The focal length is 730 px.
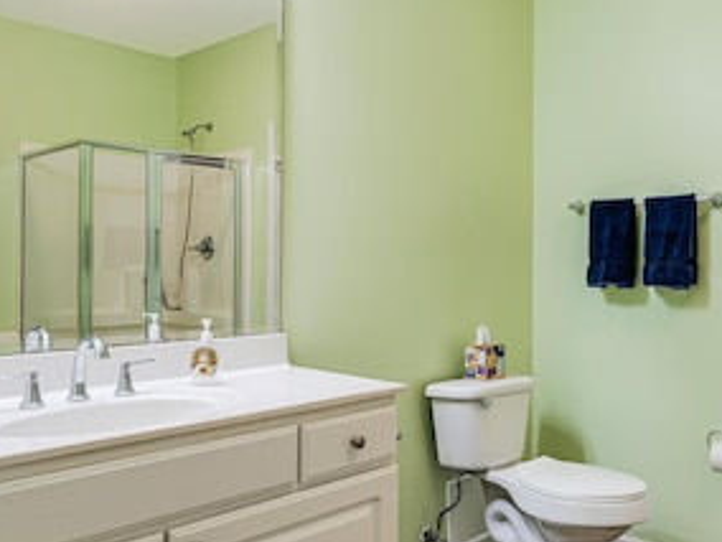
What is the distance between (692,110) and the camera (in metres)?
2.49

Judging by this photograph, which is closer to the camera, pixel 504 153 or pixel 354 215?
pixel 354 215

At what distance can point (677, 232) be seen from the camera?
245cm

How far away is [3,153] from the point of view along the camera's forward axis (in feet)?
5.95

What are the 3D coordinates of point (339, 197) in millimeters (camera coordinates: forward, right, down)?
(2382, -50, -236)

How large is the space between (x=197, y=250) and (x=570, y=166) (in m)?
1.55

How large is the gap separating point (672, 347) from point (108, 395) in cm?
187

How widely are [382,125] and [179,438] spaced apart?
4.50ft

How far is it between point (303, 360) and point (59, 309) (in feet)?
2.29

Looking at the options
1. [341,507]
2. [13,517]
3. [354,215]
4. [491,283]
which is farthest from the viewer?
[491,283]

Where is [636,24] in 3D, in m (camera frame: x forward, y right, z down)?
(2.65, 1.06, -0.94)

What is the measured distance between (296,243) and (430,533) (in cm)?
115

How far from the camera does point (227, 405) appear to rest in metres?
1.66

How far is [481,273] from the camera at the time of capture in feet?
9.23

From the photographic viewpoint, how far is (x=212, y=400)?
177 centimetres

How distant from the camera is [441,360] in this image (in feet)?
8.75

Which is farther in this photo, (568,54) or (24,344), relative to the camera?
(568,54)

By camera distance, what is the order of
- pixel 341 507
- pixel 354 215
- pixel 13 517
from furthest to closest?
pixel 354 215 → pixel 341 507 → pixel 13 517

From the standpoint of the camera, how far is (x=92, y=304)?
1952 mm

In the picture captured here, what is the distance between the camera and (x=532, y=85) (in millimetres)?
3016

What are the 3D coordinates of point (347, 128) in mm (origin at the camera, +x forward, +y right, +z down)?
(2398, -27, -459)

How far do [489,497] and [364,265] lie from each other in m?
1.08

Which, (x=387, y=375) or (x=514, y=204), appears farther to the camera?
(x=514, y=204)
